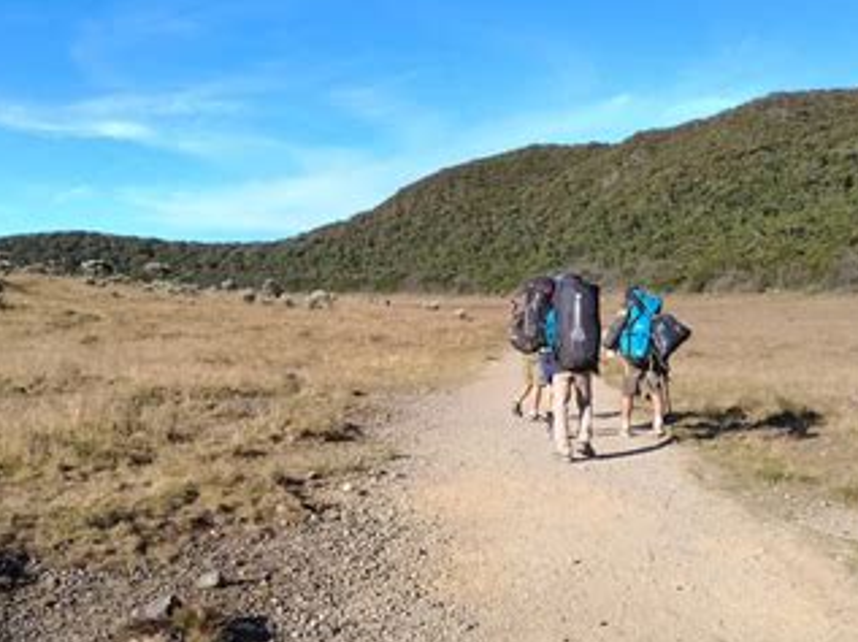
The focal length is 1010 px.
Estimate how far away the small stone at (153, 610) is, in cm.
621.7
